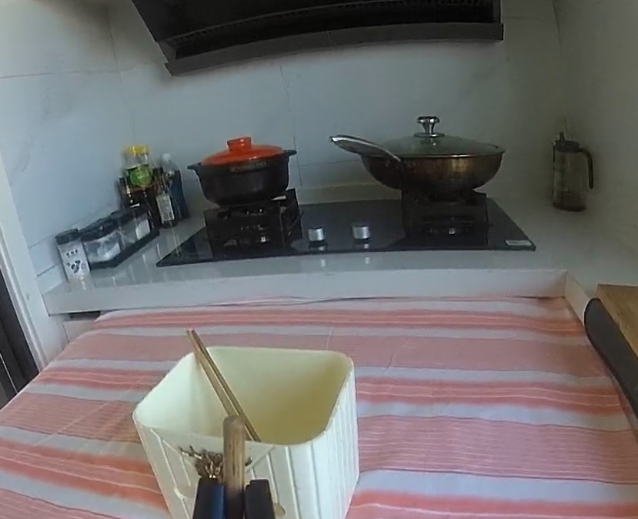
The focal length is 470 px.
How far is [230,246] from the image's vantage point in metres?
1.008

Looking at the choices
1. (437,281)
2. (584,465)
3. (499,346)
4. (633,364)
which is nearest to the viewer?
(584,465)

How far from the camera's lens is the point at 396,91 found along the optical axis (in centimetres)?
122.5

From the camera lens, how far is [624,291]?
58.1 cm

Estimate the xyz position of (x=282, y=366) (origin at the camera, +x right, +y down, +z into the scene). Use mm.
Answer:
(-32, 96, 416)

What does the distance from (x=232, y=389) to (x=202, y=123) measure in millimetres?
1071

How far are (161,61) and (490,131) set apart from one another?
93.9 cm

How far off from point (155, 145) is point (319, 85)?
0.521 m

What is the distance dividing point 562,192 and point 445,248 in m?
0.520

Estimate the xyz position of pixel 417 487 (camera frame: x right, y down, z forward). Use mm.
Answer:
(97, 201, 391)

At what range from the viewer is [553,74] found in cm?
112.5

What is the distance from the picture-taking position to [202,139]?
1340mm

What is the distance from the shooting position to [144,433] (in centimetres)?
32.5

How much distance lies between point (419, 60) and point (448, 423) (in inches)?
40.06

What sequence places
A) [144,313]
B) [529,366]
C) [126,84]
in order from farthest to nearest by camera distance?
[126,84] → [144,313] → [529,366]

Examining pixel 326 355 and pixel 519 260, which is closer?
pixel 326 355

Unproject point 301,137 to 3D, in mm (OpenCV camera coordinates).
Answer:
(-40, -345, 1306)

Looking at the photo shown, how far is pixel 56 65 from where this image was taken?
0.992 m

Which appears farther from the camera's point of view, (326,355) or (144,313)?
(144,313)

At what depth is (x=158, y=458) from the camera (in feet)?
1.088

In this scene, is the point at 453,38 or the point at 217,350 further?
the point at 453,38

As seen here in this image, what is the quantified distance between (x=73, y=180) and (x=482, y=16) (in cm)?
109.4

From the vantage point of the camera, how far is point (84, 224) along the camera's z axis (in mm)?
1076
